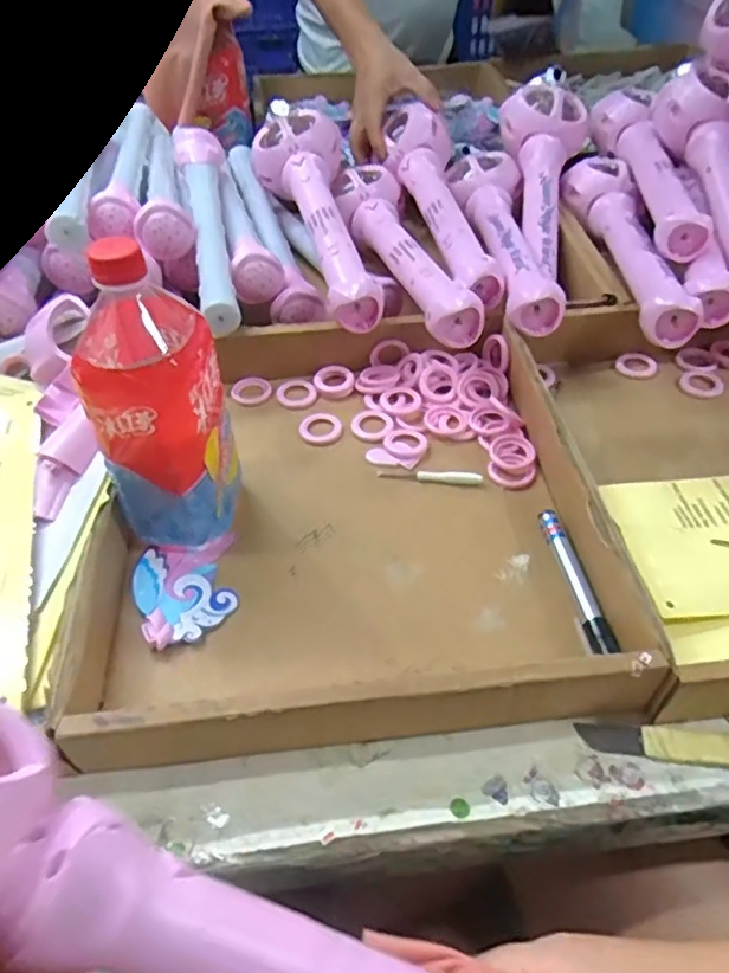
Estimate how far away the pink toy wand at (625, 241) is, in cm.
68.9
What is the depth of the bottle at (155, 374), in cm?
46.1
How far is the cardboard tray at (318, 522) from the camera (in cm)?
52.2
